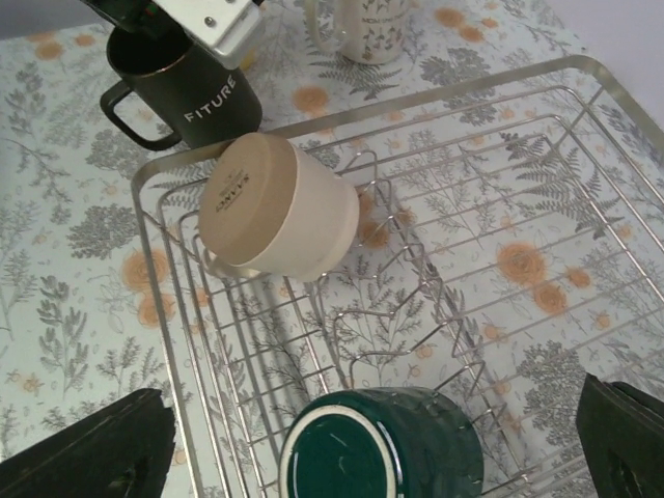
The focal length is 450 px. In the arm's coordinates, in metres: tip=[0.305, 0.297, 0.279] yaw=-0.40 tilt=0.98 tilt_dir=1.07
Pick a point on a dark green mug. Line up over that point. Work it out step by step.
Dark green mug: pixel (385, 447)
Going straight down, the gripper lands at: (349, 465)
Gap right in the picture ≈ 0.015 m
Gap up in the picture ≈ 0.006 m
Picture right, in the arm's axes = (cos(yaw), sin(yaw)) = (cos(-0.40), sin(-0.40)) = (0.921, -0.389)
Picture up, in the arm's axes = (-sin(yaw), cos(yaw)) = (0.389, 0.921)
Move = gap right · picture right + gap up · picture up = 0.015 · (0.921, -0.389) + 0.006 · (0.389, 0.921) = (0.016, 0.000) m
Target = tip + move = (0.305, 0.297) + (0.016, 0.000) = (0.321, 0.297) m
Distance to move = √(0.016² + 0.000²) = 0.016 m
Lined up before the move (within 0.02 m)? 0.016 < 0.02, so yes
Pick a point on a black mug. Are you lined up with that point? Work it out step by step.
Black mug: pixel (188, 87)
Going straight down, the gripper lands at: (349, 465)
Gap right in the picture ≈ -0.134 m
Gap up in the picture ≈ 0.265 m
Picture right, in the arm's axes = (cos(yaw), sin(yaw)) = (cos(-0.40), sin(-0.40)) = (0.921, -0.389)
Picture up, in the arm's axes = (-sin(yaw), cos(yaw)) = (0.389, 0.921)
Move = gap right · picture right + gap up · picture up = -0.134 · (0.921, -0.389) + 0.265 · (0.389, 0.921) = (-0.020, 0.296) m
Target = tip + move = (0.305, 0.297) + (-0.020, 0.296) = (0.285, 0.593) m
Distance to move = √((-0.020)² + 0.296²) = 0.297 m
Lined up (within 0.02 m)? 0.297 ≥ 0.02, so no
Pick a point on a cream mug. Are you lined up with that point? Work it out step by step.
Cream mug: pixel (270, 208)
Going straight down, the gripper lands at: (349, 465)
Gap right in the picture ≈ -0.054 m
Gap up in the picture ≈ 0.142 m
Picture right, in the arm's axes = (cos(yaw), sin(yaw)) = (cos(-0.40), sin(-0.40)) = (0.921, -0.389)
Picture up, in the arm's axes = (-sin(yaw), cos(yaw)) = (0.389, 0.921)
Move = gap right · picture right + gap up · picture up = -0.054 · (0.921, -0.389) + 0.142 · (0.389, 0.921) = (0.006, 0.152) m
Target = tip + move = (0.305, 0.297) + (0.006, 0.152) = (0.311, 0.449) m
Distance to move = √(0.006² + 0.152²) = 0.152 m
Lined up (within 0.02 m)? 0.152 ≥ 0.02, so no
